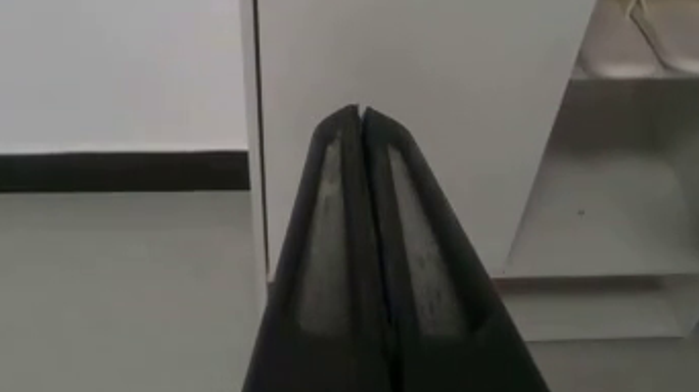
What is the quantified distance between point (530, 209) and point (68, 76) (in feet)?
1.681

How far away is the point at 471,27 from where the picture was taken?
1.431ft

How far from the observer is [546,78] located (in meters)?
0.478

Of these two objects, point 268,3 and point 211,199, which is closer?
point 268,3

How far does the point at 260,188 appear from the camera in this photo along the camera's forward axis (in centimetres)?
51.3

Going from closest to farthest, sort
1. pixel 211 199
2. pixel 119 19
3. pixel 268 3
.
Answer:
pixel 268 3, pixel 119 19, pixel 211 199

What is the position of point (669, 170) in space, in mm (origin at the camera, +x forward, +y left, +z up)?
(743, -343, 29)

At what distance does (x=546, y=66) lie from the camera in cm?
46.8

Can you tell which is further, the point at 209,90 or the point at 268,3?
the point at 209,90

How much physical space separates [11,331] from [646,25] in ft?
2.267

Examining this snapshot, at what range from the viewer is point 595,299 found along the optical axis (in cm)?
75.4

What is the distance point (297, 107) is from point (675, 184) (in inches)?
18.44

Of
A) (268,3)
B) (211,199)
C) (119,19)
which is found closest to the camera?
(268,3)

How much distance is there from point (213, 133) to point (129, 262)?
0.583 ft

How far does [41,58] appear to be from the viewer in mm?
691

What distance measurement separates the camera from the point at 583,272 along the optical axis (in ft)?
2.146

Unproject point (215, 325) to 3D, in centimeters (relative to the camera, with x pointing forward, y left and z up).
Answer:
(72.2, 14.5, -13.9)

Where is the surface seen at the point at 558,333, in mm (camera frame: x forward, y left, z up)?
(735, -220, -145)

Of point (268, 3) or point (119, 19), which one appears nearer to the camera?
point (268, 3)

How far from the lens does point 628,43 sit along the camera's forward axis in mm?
558

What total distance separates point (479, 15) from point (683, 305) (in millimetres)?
464

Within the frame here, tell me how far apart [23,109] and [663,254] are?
0.695 m

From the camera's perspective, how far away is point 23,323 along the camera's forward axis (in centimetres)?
70.8
